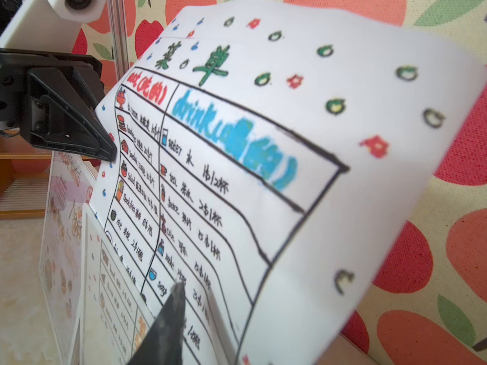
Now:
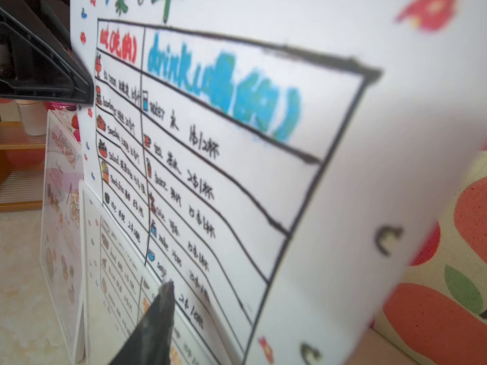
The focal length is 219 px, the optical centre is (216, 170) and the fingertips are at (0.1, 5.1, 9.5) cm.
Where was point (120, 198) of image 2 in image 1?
[128, 217]
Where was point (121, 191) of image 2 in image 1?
[132, 209]
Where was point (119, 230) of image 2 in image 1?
[122, 247]
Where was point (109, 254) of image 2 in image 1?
[108, 270]
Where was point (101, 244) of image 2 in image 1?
[101, 260]
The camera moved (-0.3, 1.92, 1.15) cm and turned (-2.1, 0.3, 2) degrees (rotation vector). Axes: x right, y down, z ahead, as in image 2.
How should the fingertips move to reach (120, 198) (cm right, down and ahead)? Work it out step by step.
In image 1: (128, 217)
Lens distortion: small, but non-square pixels can throw off triangulation
Depth ~ 15.7 cm
Right of the camera = (x - centre x) * depth / focal length = (120 - 216) * 15.7 / 219 = -6.9 cm
Down from the camera = (y - centre y) * depth / focal length = (198 - 170) * 15.7 / 219 = 2.0 cm
Offset = (right, down, depth) - fingertips = (-6.9, 2.0, 15.7) - (0.1, 5.1, 9.5) = (-7.0, -3.1, 6.2) cm
Would closing now pinch that exact spot? no
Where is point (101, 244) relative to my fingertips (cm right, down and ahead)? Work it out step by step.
In image 1: (101, 260)
Lens distortion: small, but non-square pixels can throw off triangulation
Depth ~ 20.3 cm
Right of the camera ~ -10.7 cm
Down from the camera ~ 6.5 cm
Offset = (right, down, depth) - fingertips = (-10.7, 6.5, 20.3) - (0.1, 5.1, 9.5) = (-10.8, 1.4, 10.8) cm
Would closing now pinch that exact spot? no
